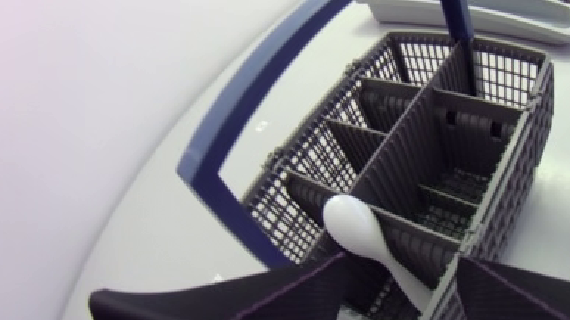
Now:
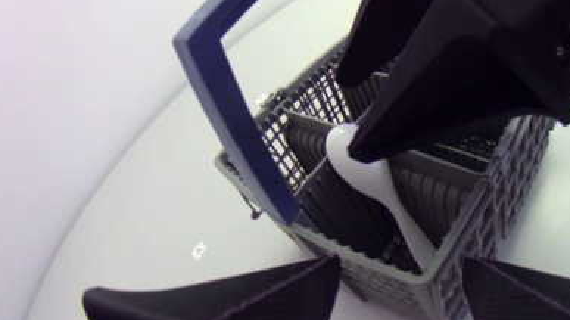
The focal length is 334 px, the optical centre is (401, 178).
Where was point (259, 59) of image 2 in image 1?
hidden
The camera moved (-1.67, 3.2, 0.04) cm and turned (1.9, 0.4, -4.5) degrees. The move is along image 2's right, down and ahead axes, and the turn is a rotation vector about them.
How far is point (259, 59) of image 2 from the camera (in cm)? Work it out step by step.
Same point in image 1: hidden, so can't triangulate
Depth ~ 52.1 cm
